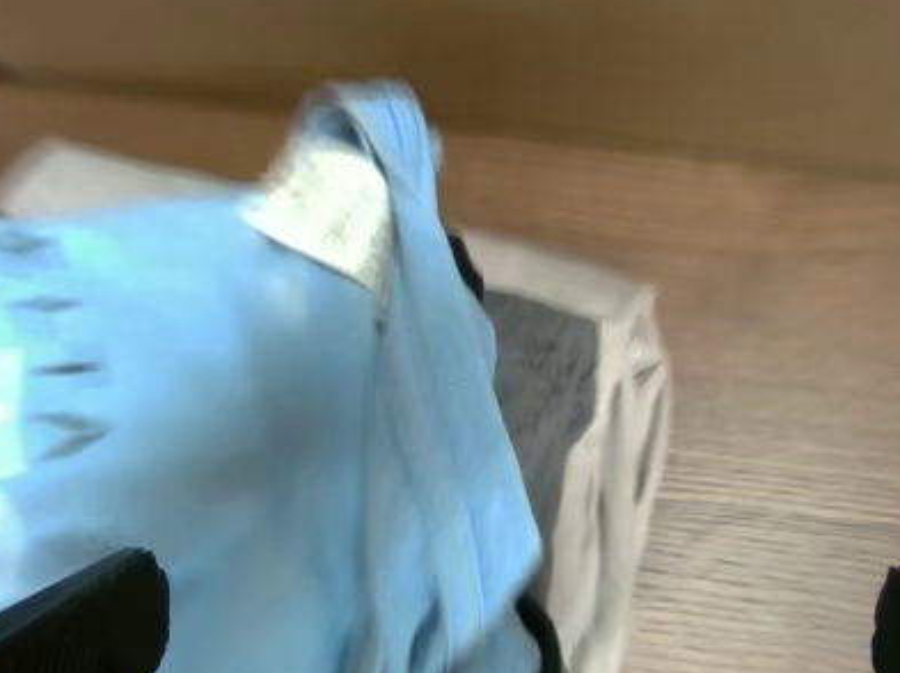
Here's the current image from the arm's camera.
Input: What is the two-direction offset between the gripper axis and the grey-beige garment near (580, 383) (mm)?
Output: Right 20 mm, down 60 mm.
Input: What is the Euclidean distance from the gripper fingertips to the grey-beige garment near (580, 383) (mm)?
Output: About 168 mm.
